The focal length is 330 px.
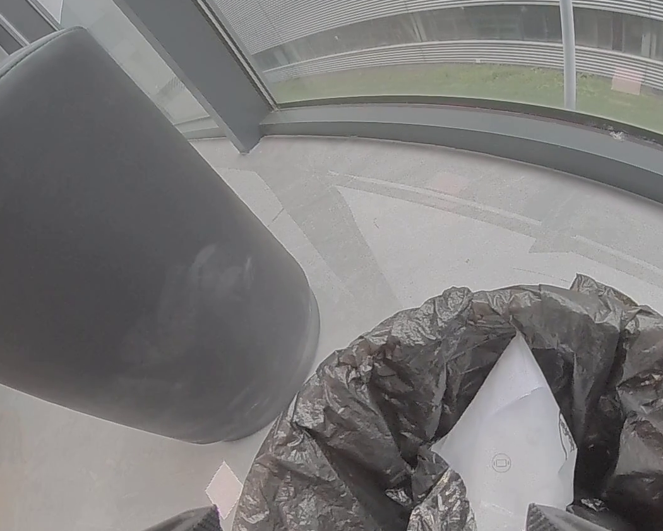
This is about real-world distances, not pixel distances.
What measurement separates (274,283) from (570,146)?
429 millimetres

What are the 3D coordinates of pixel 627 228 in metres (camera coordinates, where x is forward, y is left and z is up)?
(0.319, -0.359, 0.067)

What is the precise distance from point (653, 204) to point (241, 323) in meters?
0.52

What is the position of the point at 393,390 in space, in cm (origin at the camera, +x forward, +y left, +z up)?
(13.4, -2.7, -5.4)

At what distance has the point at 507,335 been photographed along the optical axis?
120mm

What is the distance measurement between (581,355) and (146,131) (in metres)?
0.32

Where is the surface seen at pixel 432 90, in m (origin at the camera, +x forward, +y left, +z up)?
(0.584, -0.178, 0.333)

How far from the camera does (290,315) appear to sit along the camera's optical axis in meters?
0.38

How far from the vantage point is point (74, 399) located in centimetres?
23.2

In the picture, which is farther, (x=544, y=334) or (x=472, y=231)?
(x=472, y=231)

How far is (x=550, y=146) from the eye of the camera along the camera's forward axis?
408mm

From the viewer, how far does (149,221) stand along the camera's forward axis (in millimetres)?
244

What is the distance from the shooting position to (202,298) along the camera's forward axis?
0.927 ft

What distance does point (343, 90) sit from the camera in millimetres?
741

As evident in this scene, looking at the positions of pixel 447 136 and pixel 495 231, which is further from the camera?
pixel 447 136

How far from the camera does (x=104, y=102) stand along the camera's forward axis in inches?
8.37

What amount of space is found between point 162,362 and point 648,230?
1.816ft

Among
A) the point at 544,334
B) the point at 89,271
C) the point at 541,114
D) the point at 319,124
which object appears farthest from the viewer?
the point at 319,124

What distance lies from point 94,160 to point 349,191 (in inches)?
17.53

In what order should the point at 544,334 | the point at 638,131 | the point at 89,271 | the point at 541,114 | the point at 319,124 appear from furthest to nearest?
the point at 319,124, the point at 541,114, the point at 638,131, the point at 89,271, the point at 544,334

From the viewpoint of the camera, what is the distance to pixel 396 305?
16.24 inches

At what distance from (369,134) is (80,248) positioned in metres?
0.59

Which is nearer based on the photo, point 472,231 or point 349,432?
point 349,432
